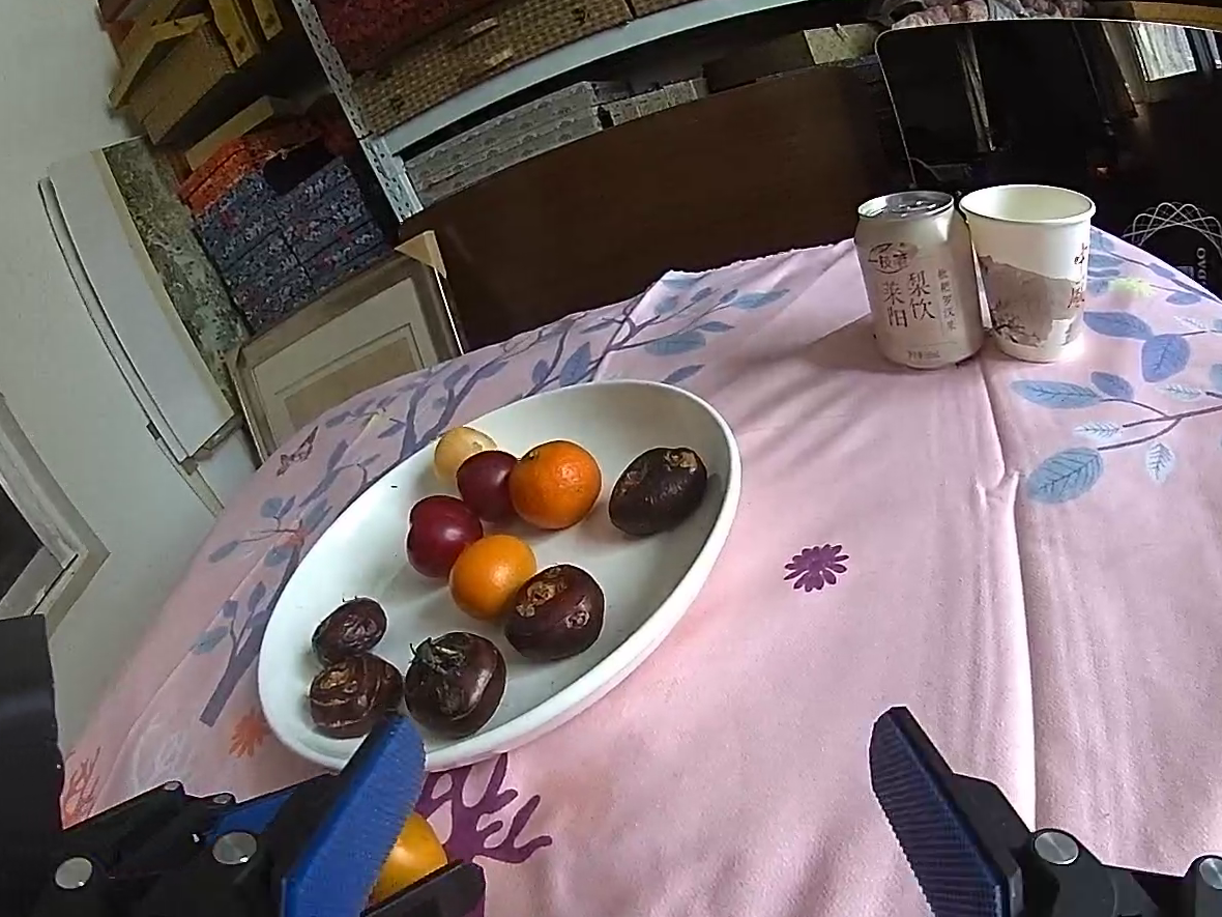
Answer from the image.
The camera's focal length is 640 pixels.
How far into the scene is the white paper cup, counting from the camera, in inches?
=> 9.2 inches, roughly.
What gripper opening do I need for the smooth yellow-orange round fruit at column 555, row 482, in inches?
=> Something like 1.6 inches.
